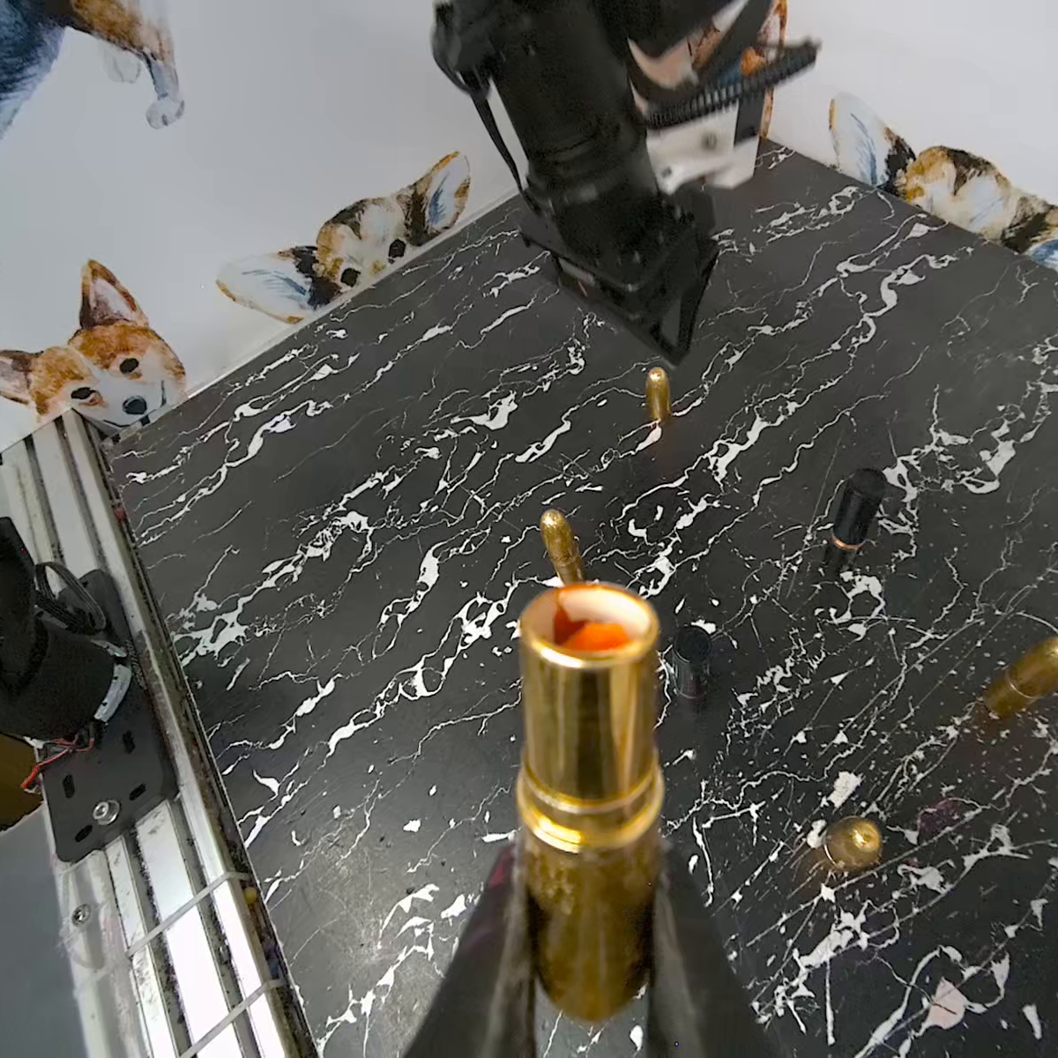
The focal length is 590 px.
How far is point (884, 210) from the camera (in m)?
0.543
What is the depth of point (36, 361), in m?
0.549
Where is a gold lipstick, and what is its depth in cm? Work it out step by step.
Position in the image: (590, 780)
Edges: (517, 801), (662, 801)
Span in pixels = 662 - 517 = 145 px
True span ≈ 1.8 cm
Depth = focal length · true span / span in pixels = 590 · 1.8 / 145 = 7.3 cm
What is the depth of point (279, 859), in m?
0.345
